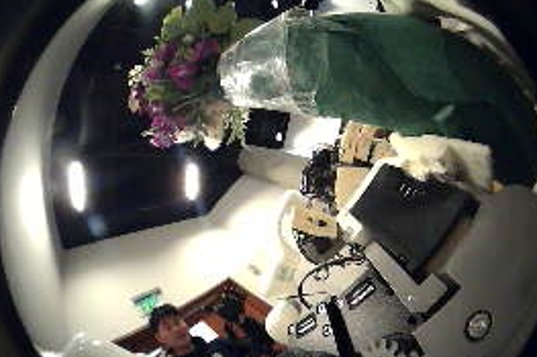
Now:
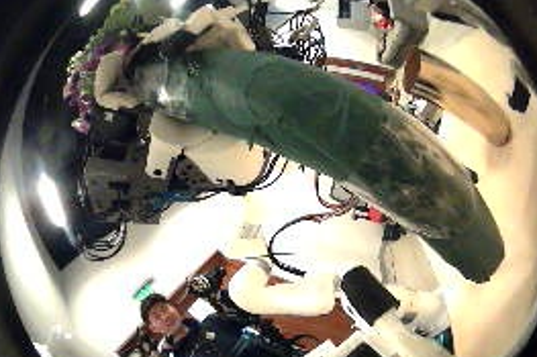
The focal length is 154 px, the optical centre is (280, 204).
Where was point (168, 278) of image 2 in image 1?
[176, 292]
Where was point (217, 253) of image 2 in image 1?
[228, 281]
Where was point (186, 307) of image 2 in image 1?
[190, 325]
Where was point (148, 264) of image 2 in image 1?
[157, 274]
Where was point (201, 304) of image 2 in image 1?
[201, 326]
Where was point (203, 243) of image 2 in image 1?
[216, 268]
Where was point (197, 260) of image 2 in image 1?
[207, 282]
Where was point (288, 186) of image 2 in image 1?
hidden
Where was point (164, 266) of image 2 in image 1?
[173, 280]
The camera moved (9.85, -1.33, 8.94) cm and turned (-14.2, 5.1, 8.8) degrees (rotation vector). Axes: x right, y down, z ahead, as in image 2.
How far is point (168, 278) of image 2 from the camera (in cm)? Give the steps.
Match in image 1: (176, 292)
Lens distortion: too large to triangulate
Depth ≈ 133.1 cm
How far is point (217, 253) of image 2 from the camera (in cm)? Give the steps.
Match in image 1: (228, 281)
Lens distortion: too large to triangulate
Depth ≈ 175.1 cm
